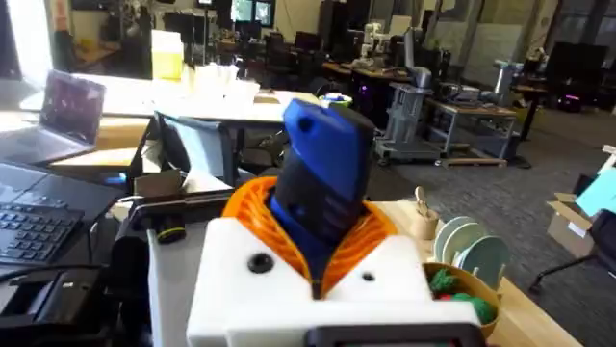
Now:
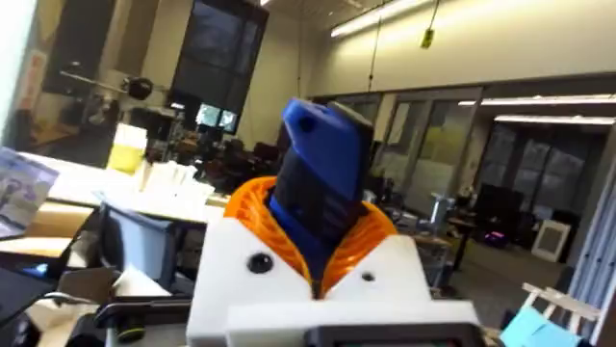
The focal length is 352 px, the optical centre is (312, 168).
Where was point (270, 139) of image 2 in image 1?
[310, 26]
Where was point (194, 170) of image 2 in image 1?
[237, 69]
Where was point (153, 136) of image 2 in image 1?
[190, 40]
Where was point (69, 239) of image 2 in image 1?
[135, 148]
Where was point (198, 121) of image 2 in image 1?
[233, 19]
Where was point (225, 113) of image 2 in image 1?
[259, 5]
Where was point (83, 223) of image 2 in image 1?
[144, 133]
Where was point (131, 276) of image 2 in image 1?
[195, 176]
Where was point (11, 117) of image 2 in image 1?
[52, 40]
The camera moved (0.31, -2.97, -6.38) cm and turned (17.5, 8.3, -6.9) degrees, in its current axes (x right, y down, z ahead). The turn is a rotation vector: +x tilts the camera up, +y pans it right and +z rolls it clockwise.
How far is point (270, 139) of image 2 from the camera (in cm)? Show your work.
Match in image 1: (310, 26)
Lens distortion: small
Without the rotation = (310, 26) rotated by (-17.5, -8.3, 6.9) degrees = (270, 138)
Parallax in y = 138 - 139 = -1 px, too small to triangulate
Estimated depth ~ 652.1 cm
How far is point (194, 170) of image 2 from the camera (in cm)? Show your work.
Match in image 1: (237, 69)
Lens distortion: small
Without the rotation = (237, 69) rotated by (-17.5, -8.3, 6.9) degrees = (192, 166)
Parallax in y = 166 - 170 = -4 px, too small to triangulate
Estimated depth ~ 249.5 cm
